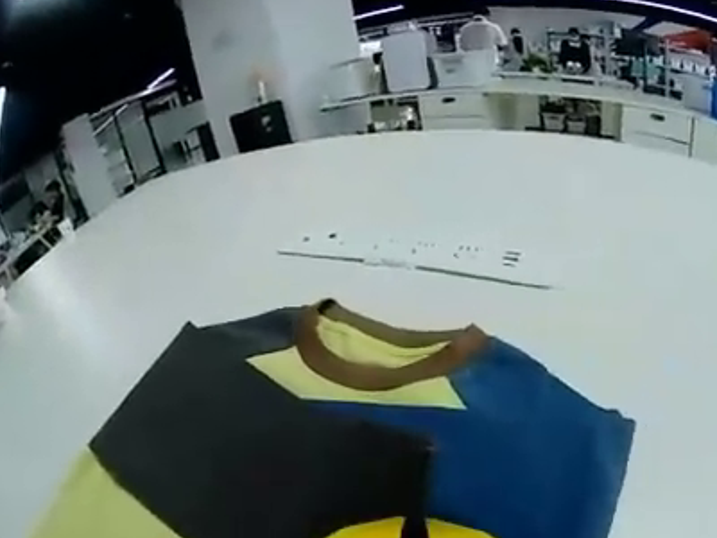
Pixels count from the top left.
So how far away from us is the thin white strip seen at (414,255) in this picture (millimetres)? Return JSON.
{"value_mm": 352}

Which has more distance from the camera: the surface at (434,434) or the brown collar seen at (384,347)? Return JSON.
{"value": "brown collar seen at (384,347)"}

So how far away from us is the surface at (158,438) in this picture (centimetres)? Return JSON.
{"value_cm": 20.8}

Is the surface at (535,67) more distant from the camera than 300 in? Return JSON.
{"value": false}

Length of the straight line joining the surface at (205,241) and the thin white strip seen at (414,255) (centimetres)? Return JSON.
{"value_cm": 34.7}

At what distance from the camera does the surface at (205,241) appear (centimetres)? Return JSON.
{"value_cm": 54.6}

